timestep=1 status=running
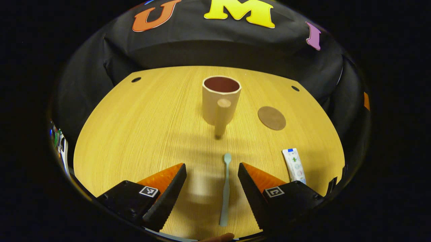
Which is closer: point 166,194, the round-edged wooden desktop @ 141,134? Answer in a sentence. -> Point 166,194 is closest.
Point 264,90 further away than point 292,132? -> yes
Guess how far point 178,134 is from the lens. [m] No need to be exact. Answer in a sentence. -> The depth is 0.21 m.
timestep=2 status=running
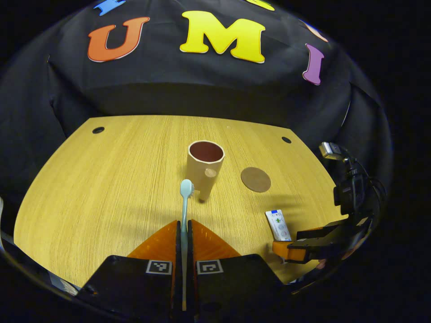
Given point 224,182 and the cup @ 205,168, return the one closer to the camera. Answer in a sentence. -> It looks like the cup @ 205,168 is nearer.
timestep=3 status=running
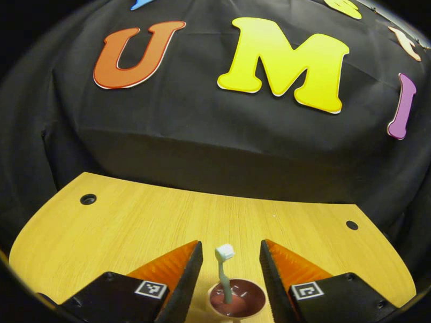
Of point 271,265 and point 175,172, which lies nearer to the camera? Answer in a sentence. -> The nearer one is point 271,265.
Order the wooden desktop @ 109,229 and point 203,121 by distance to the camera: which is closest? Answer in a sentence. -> The closer one is the wooden desktop @ 109,229.
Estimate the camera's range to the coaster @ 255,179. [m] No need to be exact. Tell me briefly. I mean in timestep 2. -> 0.36 m, roughly.
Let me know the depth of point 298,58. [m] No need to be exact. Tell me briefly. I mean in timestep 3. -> 0.36 m or so.
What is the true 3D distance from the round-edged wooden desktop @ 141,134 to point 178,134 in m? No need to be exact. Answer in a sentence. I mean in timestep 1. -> That's roughly 0.09 m.
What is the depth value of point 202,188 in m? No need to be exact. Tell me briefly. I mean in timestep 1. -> Looks like 0.15 m.
